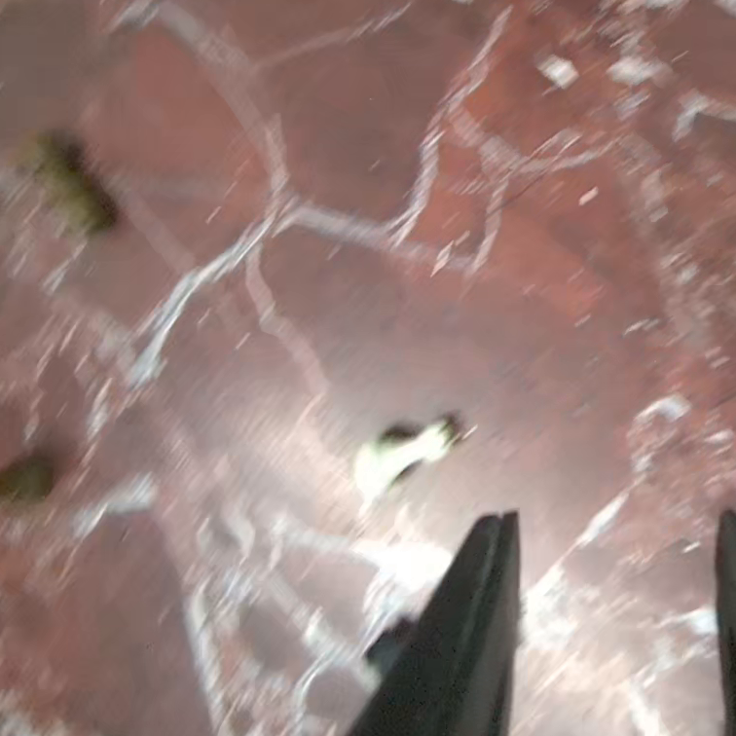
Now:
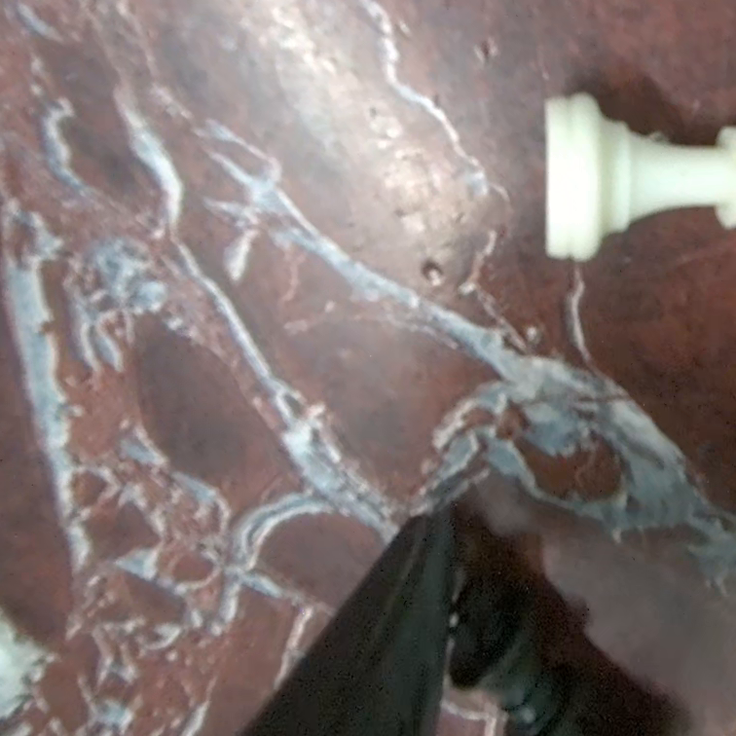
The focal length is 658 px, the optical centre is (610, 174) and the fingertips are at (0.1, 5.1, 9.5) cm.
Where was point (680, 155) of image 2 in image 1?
[406, 446]
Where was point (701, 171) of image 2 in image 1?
[413, 449]
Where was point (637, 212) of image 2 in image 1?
[396, 471]
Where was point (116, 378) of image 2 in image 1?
[233, 638]
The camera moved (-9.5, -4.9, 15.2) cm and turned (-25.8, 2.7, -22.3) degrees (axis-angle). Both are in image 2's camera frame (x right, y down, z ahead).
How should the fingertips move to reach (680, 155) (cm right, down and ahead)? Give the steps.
Match in image 1: (406, 446)
Lens distortion: small
With the camera's turn undone = (406, 446) rotated by (25.8, -2.7, 22.3) degrees = (354, 46)
Shift in x = 354 - 680 = -326 px
Pixels from centre = 354 - 610 = -256 px
Depth = (focal length * move right - pixels from centre * move ahead) / shift = (658 * (-9.5) - (-256) * 15.2) / (-326) = (-6251 - (-3891.2)) / (-326) = -2359.8 / (-326) = 7.2 cm
Right of the camera = (x - centre x) * depth / focal length = (680 - 610) * 7.2 / 658 = 0.8 cm
Down from the camera = (y - centre y) * depth / focal length = (155 - 174) * 7.2 / 658 = -0.2 cm
Offset = (right, down, depth) - fingertips = (0.8, -0.2, 7.2) - (0.1, 5.1, 9.5) = (0.7, -5.3, -2.3) cm
Would the fingertips close on that exact spot? no
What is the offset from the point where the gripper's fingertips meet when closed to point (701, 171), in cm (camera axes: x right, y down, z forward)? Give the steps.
Match in image 1: (413, 449)
Lens distortion: small
With the camera's turn undone = (413, 449) rotated by (25.8, -2.7, 22.3) degrees = (360, 51)
Shift in x = 360 - 701 = -341 px
Pixels from centre = 360 - 610 = -250 px
Depth = (focal length * move right - pixels from centre * move ahead) / shift = (658 * (-9.5) - (-250) * 15.2) / (-341) = (-6251 - (-3800)) / (-341) = -2451 / (-341) = 7.2 cm
Right of the camera = (x - centre x) * depth / focal length = (701 - 610) * 7.2 / 658 = 1.0 cm
Down from the camera = (y - centre y) * depth / focal length = (171 - 174) * 7.2 / 658 = 0.0 cm
Offset = (right, down, depth) - fingertips = (1.0, 0.0, 7.2) - (0.1, 5.1, 9.5) = (0.9, -5.1, -2.3) cm
Would the fingertips close on that exact spot? no
